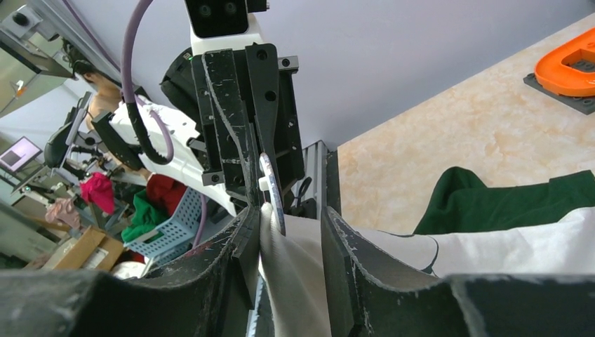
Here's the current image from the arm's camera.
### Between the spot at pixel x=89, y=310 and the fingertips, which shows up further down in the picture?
the spot at pixel x=89, y=310

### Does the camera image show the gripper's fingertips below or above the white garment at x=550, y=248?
above

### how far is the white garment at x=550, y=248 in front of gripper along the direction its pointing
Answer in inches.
about 1.7 inches

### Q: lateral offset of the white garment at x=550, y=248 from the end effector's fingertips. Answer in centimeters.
right: 24.0 centimeters

